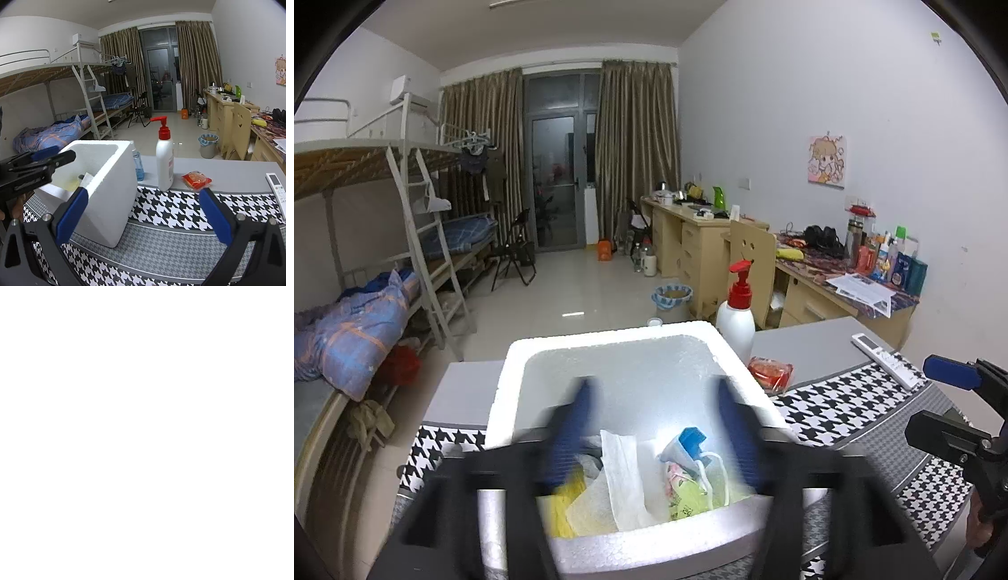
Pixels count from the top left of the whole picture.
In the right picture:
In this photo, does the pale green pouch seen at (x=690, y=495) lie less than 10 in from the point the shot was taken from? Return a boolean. True
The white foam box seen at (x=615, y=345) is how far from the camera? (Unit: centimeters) Approximately 21.6 cm.
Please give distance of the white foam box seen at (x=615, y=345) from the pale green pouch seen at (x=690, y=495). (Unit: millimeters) About 139 mm, straight-line.
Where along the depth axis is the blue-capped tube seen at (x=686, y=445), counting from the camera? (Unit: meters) It's about 0.197 m away.
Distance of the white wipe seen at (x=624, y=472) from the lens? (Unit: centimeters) It's 19.9 cm away.
